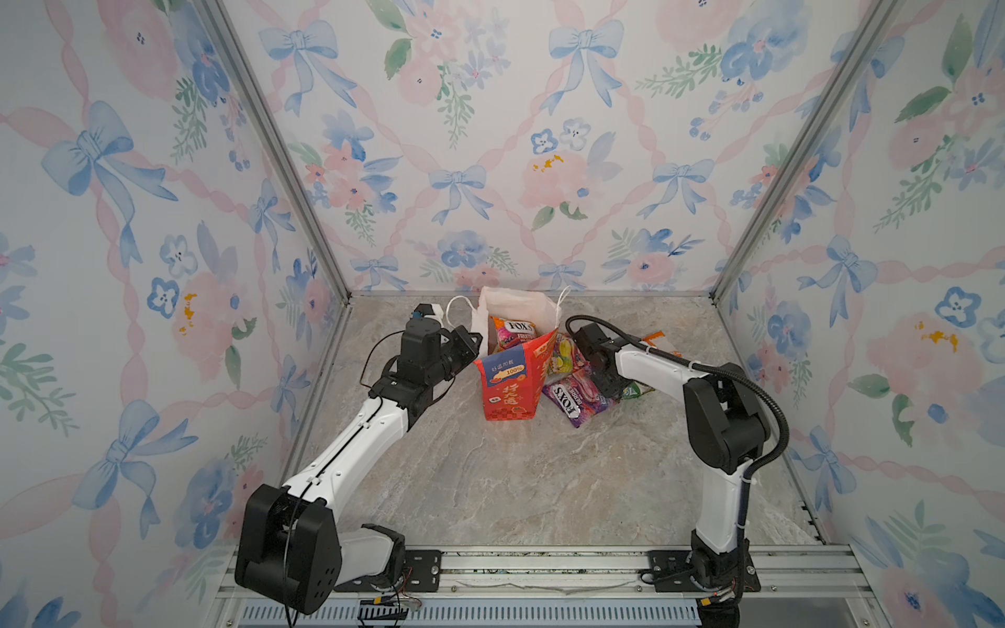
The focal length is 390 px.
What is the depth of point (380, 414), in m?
0.55
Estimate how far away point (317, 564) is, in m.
0.41
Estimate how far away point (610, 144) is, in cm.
91.8
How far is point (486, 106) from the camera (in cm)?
86.0
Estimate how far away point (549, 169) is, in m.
0.96
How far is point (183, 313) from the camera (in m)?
0.64
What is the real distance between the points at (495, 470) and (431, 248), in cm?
64.5
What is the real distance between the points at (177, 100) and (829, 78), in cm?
122.0
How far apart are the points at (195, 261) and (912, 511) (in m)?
1.28
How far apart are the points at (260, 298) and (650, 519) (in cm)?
96.7
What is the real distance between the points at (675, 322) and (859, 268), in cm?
45.2
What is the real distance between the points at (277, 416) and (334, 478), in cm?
58.8
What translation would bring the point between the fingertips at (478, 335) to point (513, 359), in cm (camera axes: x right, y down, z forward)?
7.3, 4.8, -3.9
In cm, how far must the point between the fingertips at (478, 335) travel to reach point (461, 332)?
10.5
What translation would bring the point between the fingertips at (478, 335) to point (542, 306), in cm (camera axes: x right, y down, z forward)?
14.0, -6.5, 6.8
